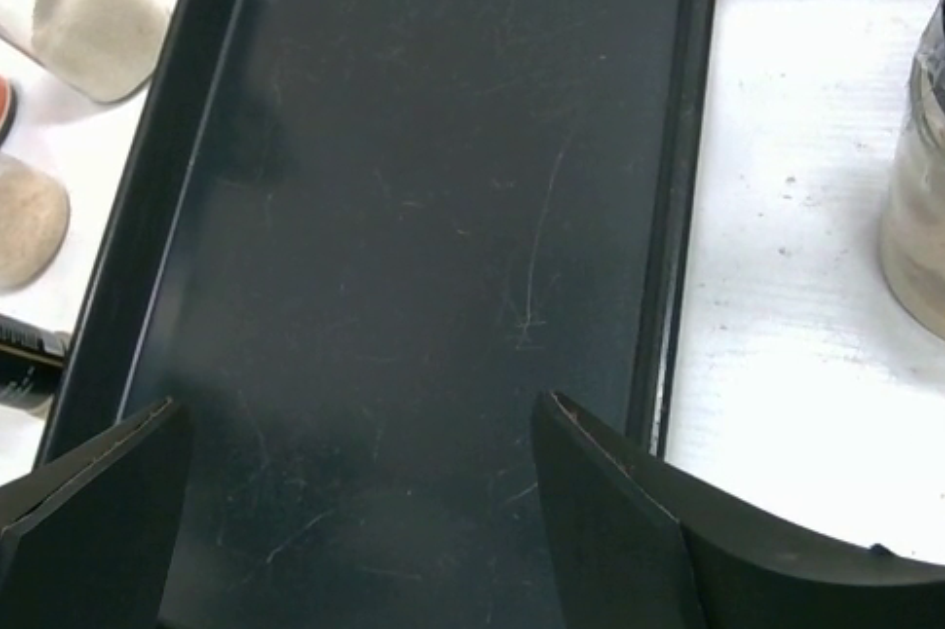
**Question:** How much further along its pointing direction must the tool tip go to reach the level of the tray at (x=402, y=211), in m? Tell me briefly.
**Answer:** Close to 0.14m.

**Question:** Does the end effector need a leftward or rightward shift to align with the tray? Tell me briefly.
**Answer:** It's right for the tray.

